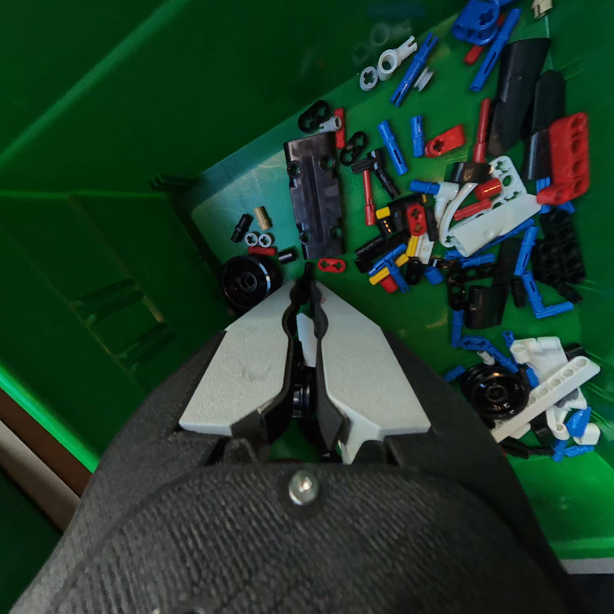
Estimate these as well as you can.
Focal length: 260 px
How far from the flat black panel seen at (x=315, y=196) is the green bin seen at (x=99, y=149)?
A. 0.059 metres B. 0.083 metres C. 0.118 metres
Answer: B
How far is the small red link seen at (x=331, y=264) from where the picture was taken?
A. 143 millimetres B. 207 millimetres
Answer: A
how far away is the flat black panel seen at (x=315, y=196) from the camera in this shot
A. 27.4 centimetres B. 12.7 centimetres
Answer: B
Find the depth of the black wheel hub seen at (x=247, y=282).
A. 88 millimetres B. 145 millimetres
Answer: B
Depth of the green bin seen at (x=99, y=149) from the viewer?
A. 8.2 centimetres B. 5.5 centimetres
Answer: A
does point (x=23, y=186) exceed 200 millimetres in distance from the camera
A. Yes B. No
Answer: B
